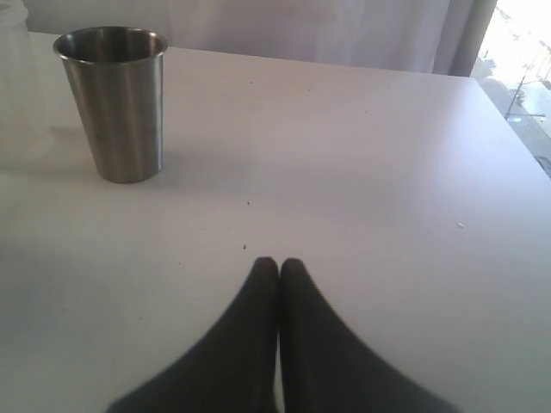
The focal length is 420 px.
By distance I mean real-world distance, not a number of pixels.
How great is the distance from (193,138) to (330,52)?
1.238 ft

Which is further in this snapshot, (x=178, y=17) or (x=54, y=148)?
(x=178, y=17)

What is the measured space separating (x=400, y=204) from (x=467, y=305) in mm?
123

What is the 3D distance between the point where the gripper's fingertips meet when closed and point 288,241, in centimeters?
24.3

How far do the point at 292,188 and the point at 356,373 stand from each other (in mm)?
361

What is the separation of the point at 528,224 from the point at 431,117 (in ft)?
0.738

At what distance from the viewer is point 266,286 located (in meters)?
0.098

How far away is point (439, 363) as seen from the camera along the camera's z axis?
278 mm

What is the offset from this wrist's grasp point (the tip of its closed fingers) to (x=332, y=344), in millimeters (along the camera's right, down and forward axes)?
(9, -6, -45)

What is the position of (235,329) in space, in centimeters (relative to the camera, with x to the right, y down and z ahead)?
(-0.7, 2.7, 7.9)

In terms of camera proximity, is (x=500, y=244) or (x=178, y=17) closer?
(x=500, y=244)

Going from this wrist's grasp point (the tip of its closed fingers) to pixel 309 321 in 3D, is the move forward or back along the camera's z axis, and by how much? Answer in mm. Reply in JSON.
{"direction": "back", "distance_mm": 37}

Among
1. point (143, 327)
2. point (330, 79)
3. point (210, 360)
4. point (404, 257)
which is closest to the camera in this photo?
point (210, 360)

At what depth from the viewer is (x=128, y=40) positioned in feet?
1.291

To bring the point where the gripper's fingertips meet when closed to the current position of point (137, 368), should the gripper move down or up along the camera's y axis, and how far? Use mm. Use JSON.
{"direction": "down", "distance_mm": 77}

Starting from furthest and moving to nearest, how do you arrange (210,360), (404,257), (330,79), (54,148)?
(330,79), (54,148), (404,257), (210,360)

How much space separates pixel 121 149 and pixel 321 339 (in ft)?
1.129

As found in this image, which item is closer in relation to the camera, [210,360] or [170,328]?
[210,360]

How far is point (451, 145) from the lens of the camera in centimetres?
52.2

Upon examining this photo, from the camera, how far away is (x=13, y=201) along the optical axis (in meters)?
0.378

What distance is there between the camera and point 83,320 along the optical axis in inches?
11.25

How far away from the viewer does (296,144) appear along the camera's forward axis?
49.9 centimetres

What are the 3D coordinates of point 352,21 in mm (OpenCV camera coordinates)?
(133, -285, 729)

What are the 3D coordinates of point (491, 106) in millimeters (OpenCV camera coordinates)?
(319, -120, 631)

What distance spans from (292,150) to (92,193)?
0.215 metres

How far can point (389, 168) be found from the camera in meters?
0.471

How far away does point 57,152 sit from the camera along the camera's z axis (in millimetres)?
446
